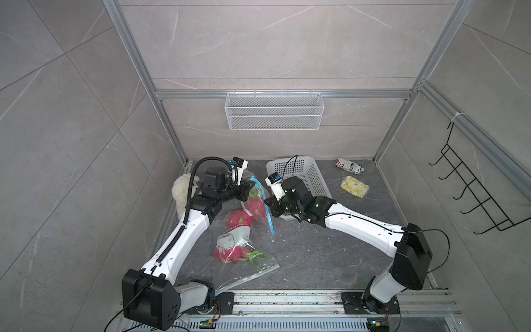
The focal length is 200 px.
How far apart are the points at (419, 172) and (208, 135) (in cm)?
108.4
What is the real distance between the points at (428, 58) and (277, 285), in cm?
110.6
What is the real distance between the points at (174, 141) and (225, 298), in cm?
83.6
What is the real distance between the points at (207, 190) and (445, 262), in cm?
63.7
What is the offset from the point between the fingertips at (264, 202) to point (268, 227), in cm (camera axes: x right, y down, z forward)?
1.4, 10.2, 0.6
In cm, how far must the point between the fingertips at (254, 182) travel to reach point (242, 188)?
10.6
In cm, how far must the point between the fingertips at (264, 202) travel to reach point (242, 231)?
15.0
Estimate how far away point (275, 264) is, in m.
0.811
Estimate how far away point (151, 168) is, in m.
0.956
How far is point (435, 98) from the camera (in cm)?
80.3
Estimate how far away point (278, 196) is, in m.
0.694
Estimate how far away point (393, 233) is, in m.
0.463
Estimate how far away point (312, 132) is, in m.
1.116
